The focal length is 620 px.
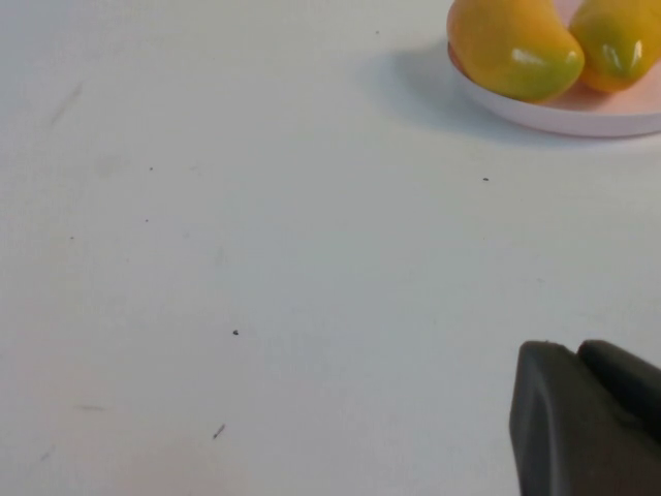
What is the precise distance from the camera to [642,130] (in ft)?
1.090

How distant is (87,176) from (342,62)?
180 millimetres

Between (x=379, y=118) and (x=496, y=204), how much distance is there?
0.100 m

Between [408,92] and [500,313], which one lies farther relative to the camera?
[408,92]

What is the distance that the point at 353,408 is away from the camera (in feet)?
0.724

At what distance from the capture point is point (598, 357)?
10.3 cm

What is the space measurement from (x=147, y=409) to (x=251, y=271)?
0.076 meters

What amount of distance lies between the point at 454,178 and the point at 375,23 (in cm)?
20.1

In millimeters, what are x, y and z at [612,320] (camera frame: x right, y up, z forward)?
(107, -24, 235)

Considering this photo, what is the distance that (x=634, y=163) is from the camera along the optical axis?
0.303m

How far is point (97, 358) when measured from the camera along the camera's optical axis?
0.253 m

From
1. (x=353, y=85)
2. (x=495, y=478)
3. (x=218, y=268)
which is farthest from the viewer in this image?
(x=353, y=85)

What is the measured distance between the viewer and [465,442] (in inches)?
8.08

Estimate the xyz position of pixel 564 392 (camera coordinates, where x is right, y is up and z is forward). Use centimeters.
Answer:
(3.3, -1.9, 8.8)

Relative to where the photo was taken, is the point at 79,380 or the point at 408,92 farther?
the point at 408,92

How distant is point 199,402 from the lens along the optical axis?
0.231 meters

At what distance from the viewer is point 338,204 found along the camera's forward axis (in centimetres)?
30.7
